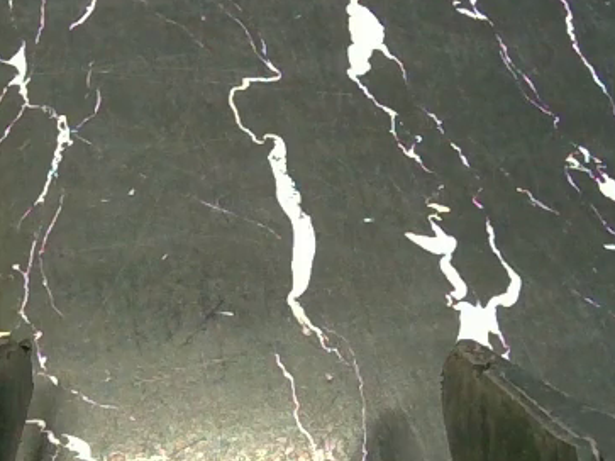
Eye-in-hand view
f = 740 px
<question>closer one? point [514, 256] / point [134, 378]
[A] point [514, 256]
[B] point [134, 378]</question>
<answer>[B]</answer>
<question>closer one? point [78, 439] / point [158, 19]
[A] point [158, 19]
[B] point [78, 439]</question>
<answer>[B]</answer>
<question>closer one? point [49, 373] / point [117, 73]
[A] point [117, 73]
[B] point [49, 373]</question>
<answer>[B]</answer>
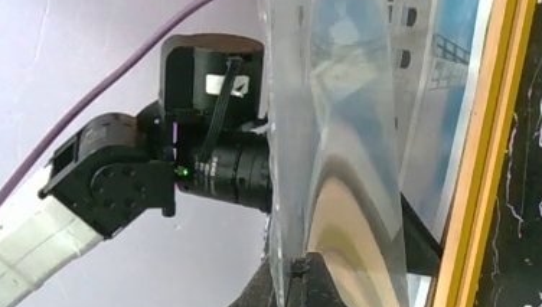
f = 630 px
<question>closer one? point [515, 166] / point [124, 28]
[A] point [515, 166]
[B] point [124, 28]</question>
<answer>[A]</answer>
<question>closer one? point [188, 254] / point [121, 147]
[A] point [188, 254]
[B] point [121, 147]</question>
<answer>[B]</answer>
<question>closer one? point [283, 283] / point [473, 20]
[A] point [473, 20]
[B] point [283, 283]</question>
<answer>[B]</answer>
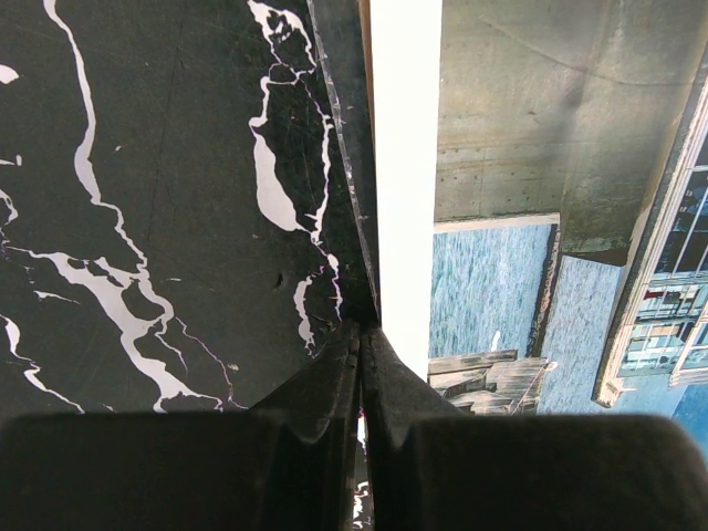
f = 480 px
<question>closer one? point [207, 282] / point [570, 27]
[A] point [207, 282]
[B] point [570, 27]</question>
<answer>[B]</answer>
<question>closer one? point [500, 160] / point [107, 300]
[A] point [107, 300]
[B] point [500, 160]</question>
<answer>[B]</answer>
